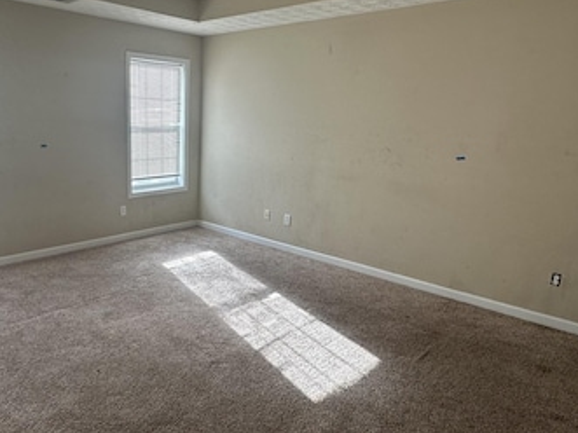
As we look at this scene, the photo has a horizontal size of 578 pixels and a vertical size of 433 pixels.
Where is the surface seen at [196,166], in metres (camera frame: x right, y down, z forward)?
(-1.21, -0.63, 5.58)

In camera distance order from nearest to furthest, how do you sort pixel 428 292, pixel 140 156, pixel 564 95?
pixel 564 95 < pixel 428 292 < pixel 140 156

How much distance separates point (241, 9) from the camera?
13.7 feet

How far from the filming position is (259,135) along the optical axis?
5.00 m

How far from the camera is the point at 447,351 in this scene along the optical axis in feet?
10.2

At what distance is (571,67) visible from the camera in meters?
3.38

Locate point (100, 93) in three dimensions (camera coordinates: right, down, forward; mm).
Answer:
(-1927, -1246, 4322)

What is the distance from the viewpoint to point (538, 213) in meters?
3.62

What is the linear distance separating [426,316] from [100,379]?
2.40m

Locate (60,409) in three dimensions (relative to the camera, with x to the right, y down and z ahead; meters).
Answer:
(-1.14, 0.95, 2.08)

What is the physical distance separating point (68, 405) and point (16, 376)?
1.44 ft

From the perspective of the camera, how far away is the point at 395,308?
3.75 m

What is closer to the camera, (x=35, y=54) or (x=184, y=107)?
(x=35, y=54)

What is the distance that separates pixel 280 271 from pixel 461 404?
2.10 metres

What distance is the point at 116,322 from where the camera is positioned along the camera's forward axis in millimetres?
3007

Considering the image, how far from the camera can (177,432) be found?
205 centimetres

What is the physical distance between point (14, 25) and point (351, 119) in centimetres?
310

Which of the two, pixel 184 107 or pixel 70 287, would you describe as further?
pixel 184 107

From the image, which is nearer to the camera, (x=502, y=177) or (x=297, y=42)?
(x=502, y=177)

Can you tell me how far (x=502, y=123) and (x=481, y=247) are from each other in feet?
3.11

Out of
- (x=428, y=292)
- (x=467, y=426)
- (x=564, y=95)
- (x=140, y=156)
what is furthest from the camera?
(x=140, y=156)

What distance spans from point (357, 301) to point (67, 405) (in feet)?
7.76

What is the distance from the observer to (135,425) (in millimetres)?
2050
